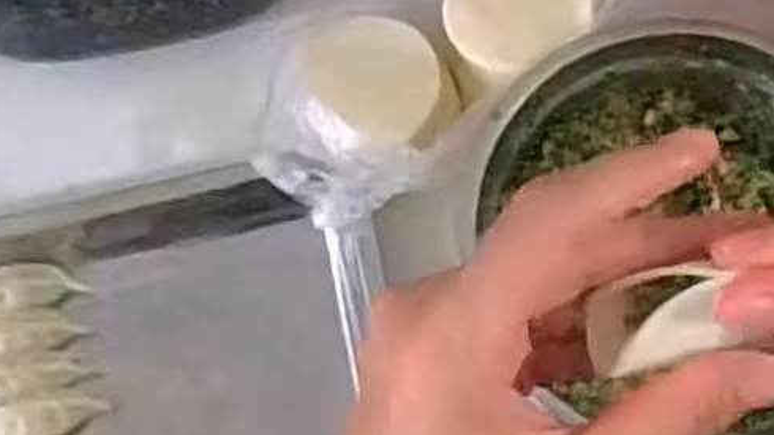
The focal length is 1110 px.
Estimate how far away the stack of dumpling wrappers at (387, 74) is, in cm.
61.1
